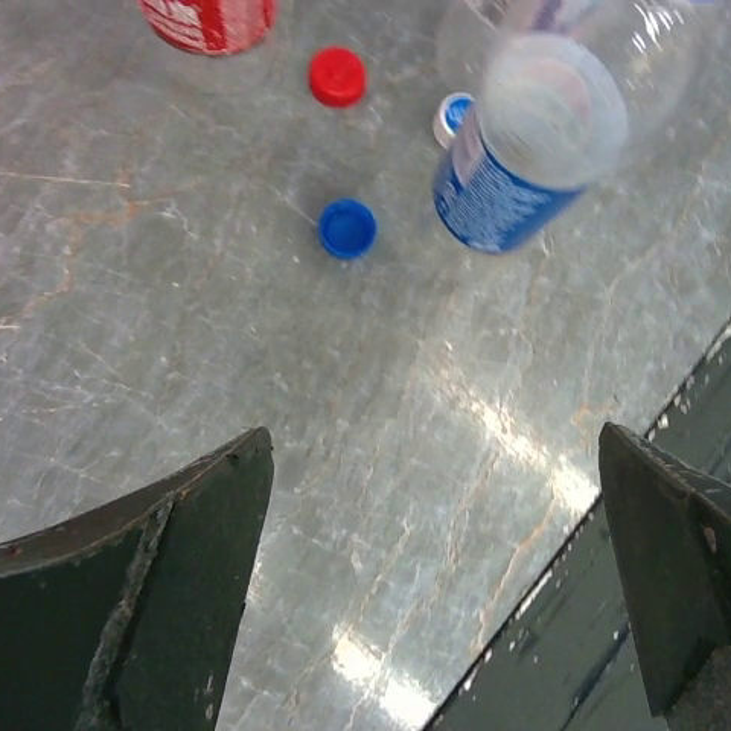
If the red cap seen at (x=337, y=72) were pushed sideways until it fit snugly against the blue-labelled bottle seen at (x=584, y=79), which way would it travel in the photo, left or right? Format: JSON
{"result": "right"}
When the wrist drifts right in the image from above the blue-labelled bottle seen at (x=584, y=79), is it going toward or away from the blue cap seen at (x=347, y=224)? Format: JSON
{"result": "away from"}
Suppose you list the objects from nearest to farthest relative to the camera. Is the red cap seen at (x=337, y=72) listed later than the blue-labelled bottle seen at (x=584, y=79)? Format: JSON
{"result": "yes"}
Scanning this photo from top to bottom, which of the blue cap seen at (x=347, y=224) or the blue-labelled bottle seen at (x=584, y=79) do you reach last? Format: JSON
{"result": "the blue cap"}
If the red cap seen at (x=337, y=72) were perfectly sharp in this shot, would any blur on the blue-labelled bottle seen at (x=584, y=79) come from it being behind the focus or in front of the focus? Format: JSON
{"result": "in front of the focus"}
